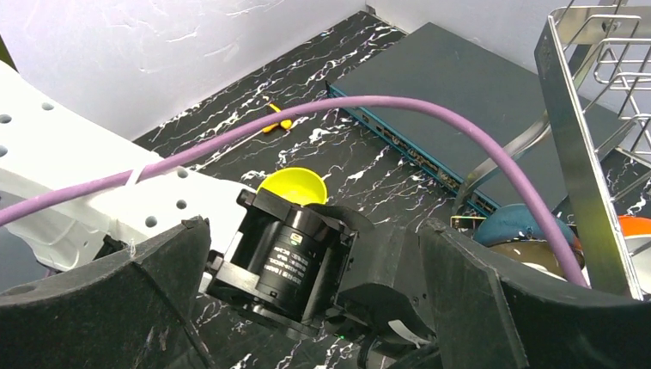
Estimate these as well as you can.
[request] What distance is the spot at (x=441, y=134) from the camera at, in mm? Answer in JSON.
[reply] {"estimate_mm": 628}
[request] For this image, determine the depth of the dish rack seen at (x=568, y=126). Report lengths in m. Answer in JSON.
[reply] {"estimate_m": 0.210}
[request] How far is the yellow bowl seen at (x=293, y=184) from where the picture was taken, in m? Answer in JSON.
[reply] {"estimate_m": 0.619}
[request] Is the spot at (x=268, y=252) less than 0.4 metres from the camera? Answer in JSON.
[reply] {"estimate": true}
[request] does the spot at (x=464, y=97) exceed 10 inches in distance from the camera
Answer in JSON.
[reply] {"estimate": true}
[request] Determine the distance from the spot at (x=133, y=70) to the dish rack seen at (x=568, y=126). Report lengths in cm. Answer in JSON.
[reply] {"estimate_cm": 70.3}
